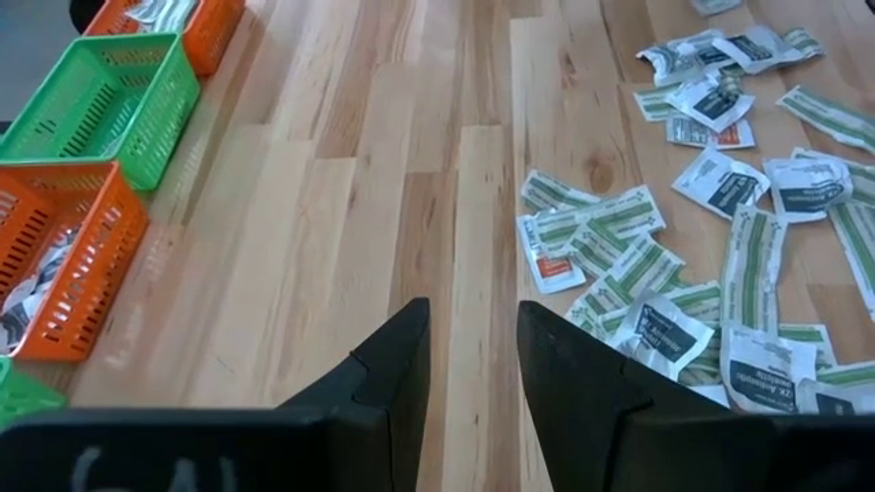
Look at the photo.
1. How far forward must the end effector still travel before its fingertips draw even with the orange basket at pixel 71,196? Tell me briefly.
Close to 10.1 inches.
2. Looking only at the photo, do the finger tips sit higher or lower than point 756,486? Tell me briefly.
In the photo, the finger tips appear higher than point 756,486.
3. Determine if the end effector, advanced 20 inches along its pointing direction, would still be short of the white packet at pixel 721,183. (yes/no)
no
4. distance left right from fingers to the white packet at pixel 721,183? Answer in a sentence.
I'd say 7.5 inches to the right.
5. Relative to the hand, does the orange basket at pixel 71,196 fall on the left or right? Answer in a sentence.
That's left.
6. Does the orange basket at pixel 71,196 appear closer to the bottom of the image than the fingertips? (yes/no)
No.
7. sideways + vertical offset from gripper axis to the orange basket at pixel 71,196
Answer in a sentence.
It's 12.4 inches to the left and 1.0 inches down in the gripper's frame.
